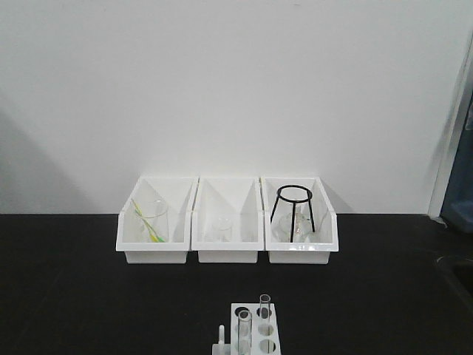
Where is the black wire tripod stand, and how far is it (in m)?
(280, 197), 0.955 m
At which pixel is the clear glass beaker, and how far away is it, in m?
(156, 222), 0.935 m
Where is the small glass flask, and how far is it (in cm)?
(222, 232), 89.7 cm
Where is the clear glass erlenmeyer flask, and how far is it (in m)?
(295, 226), 0.872 m
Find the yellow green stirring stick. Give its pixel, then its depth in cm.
(153, 233), 86.3 cm
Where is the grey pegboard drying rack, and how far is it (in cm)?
(457, 211), 92.4 cm
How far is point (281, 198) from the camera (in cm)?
95.9
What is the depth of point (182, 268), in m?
0.804
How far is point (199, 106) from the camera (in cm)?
88.1
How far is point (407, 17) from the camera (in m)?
0.801
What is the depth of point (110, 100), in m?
0.881
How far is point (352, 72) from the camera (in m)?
0.854
